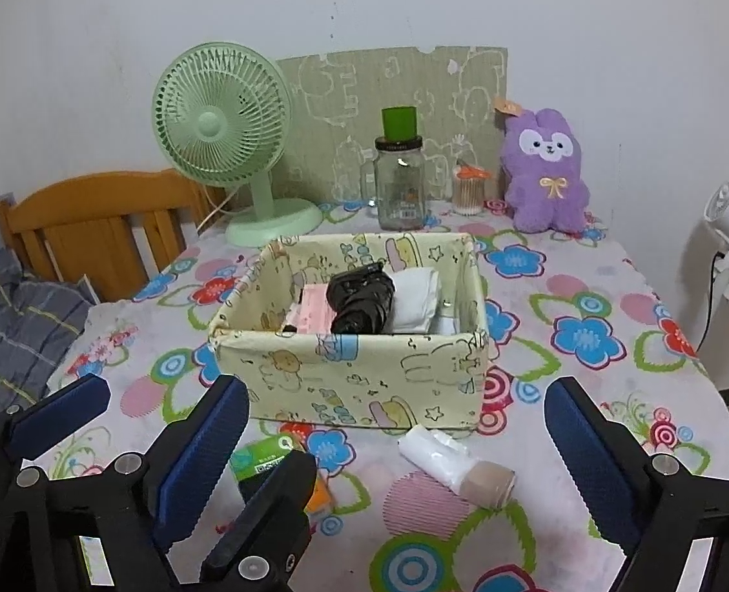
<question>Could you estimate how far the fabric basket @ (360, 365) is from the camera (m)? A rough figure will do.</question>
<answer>~0.26 m</answer>
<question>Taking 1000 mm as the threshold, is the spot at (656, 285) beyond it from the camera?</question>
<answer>no</answer>
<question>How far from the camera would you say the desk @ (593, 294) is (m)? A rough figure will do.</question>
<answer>~0.41 m</answer>
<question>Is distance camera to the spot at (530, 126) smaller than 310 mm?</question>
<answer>no</answer>
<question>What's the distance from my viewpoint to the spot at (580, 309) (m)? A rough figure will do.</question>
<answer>~0.39 m</answer>
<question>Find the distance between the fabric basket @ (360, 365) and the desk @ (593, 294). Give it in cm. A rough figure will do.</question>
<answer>~32 cm</answer>
